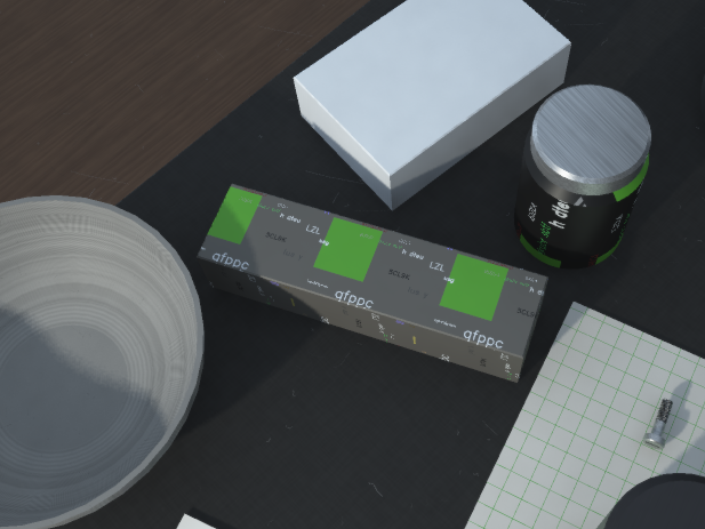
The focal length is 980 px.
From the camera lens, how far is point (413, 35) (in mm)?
579

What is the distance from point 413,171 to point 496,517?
19.5 centimetres

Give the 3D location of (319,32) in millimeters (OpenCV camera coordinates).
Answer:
(-55, -390, 1652)

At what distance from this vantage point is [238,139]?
0.606 metres

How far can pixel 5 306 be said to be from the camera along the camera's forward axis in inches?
21.90

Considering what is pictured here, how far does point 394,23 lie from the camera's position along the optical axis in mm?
584

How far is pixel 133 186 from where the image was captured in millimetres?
1549

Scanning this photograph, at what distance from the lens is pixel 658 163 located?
576 mm

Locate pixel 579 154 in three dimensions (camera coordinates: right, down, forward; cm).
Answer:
(11.0, -5.3, 46.9)

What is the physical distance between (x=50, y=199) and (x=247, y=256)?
108mm

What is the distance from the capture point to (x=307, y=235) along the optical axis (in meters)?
0.528

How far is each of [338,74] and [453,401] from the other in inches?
7.87

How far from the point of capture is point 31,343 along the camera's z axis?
1.816 feet

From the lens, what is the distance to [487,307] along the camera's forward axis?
1.648 ft

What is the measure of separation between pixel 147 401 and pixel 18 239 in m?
0.115

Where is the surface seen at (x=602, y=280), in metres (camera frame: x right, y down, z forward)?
(0.142, 0.009, 0.547)

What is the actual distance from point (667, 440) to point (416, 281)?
6.13 inches
